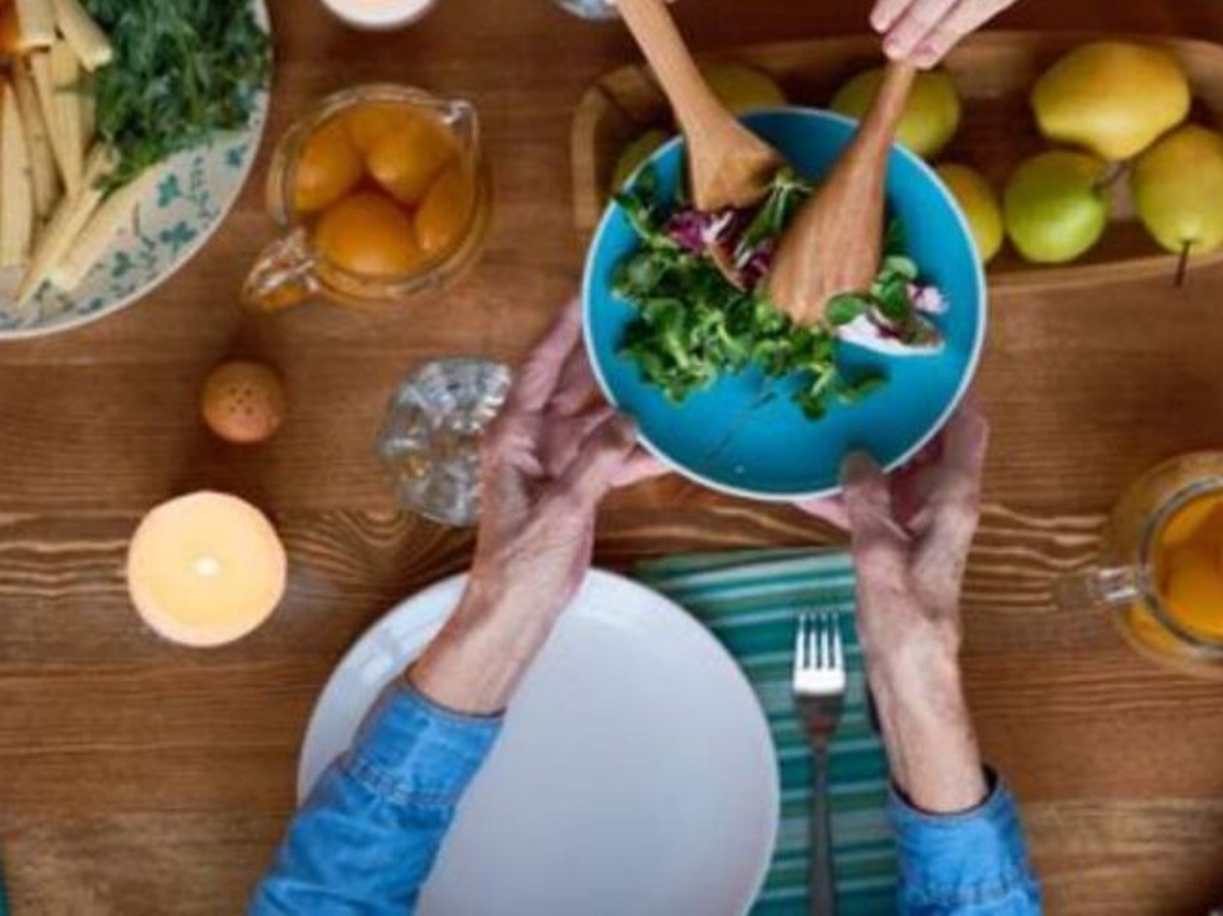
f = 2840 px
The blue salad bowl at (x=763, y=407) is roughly 0.21 metres across.
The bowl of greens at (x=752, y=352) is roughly 0.21 metres across.
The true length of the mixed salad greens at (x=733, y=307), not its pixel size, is 0.18 metres.
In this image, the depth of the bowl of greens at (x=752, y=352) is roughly 1.52 metres.
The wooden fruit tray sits 1.65 metres from the camera.
